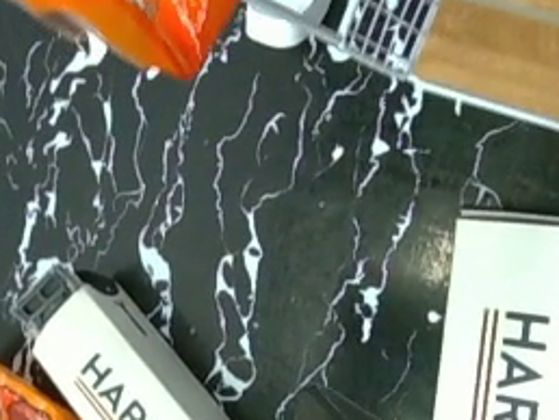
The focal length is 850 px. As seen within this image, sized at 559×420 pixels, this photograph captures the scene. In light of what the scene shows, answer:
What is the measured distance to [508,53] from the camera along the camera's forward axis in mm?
378

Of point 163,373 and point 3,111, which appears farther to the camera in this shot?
point 3,111

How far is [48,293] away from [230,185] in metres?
0.120

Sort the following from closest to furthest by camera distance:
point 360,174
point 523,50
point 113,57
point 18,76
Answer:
point 523,50
point 360,174
point 113,57
point 18,76

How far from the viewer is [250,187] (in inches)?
17.58

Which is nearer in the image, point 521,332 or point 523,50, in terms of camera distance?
point 521,332

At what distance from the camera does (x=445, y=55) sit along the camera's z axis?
0.390 meters

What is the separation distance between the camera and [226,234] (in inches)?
17.82

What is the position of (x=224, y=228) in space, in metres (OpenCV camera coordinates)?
(-0.030, 0.010, 0.453)

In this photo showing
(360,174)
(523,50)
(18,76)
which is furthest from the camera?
(18,76)

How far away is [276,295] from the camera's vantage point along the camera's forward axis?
437 millimetres

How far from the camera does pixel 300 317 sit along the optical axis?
1.410ft

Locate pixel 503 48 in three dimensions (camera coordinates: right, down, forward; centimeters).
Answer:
(9.0, -6.5, 37.9)

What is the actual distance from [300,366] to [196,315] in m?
0.066

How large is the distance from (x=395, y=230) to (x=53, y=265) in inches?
7.37

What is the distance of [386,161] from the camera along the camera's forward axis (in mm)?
414

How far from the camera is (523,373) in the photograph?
347mm

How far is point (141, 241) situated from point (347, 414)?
1.198 feet

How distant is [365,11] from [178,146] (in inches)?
4.70

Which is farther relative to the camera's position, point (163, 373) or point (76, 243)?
point (76, 243)

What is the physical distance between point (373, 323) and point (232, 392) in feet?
0.286

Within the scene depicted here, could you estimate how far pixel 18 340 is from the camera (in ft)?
1.707

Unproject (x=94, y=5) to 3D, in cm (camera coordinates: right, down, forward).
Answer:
(-3.3, -3.7, 15.3)
